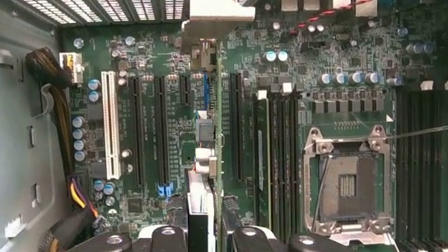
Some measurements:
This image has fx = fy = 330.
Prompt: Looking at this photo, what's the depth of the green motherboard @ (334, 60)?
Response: 27.1 cm

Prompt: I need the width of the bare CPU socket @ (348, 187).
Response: 7.7 cm

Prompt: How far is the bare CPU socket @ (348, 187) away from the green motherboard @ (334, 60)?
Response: 10.9 cm

